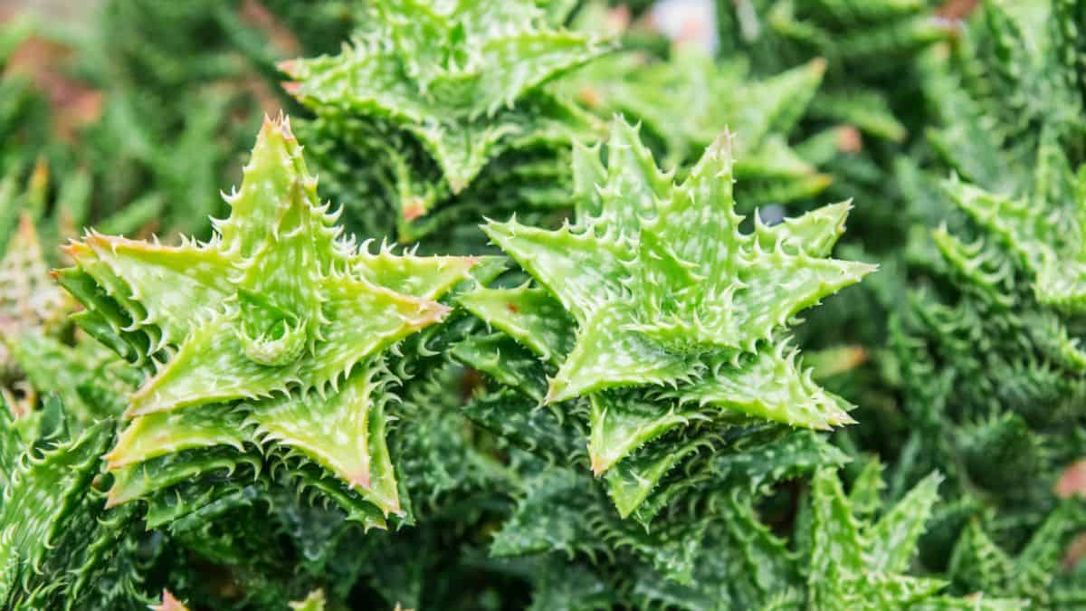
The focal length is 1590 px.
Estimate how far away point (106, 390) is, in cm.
39.9
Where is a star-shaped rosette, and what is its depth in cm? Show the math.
Pixel: (267, 330)
Edges: (118, 334), (446, 308)
Size in the image = sqrt((446 - 118)**2 + (334 - 308)**2) = 329 px
True size ~ 6.8 cm
Depth = focal length * true size / size in the image = 1590 * 6.8 / 329 = 32.9 cm
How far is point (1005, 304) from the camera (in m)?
0.413
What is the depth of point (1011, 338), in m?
0.421
